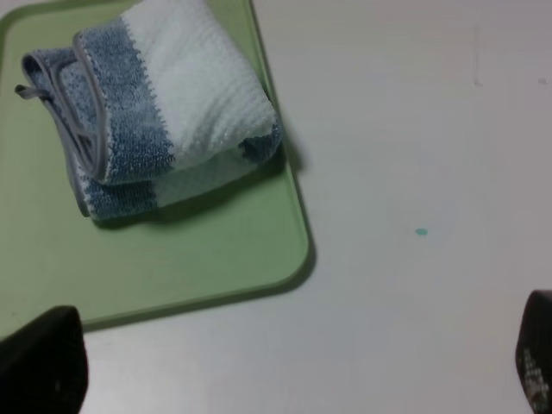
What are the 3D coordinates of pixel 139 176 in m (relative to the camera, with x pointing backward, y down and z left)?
(-0.380, -0.021, 0.098)

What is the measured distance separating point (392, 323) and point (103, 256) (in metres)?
0.223

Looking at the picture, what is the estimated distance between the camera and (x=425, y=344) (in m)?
0.359

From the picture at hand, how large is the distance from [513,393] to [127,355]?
25.7 cm

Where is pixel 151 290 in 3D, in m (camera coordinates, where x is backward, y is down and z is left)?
(-0.391, 0.063, 0.092)

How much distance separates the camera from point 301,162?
451mm

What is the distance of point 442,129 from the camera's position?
18.22 inches

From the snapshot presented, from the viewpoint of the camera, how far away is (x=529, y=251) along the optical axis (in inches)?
15.48

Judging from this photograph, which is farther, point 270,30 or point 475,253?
point 270,30

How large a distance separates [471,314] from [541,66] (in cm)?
26.8

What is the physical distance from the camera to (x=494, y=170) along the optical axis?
43.5 centimetres

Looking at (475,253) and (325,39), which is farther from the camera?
(325,39)

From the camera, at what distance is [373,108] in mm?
481

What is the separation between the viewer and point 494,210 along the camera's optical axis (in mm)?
414

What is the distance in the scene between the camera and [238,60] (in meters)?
0.425

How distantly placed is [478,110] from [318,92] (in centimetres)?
14.4

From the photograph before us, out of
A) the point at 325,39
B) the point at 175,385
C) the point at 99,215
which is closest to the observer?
the point at 175,385

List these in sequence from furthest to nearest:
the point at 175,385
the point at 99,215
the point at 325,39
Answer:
the point at 325,39, the point at 99,215, the point at 175,385

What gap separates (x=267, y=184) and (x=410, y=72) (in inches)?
7.31

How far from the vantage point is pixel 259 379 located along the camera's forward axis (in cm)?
35.2

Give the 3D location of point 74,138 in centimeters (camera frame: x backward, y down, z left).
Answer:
(-40.5, -5.1, 15.4)

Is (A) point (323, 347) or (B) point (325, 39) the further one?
(B) point (325, 39)

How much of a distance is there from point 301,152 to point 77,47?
0.676 ft
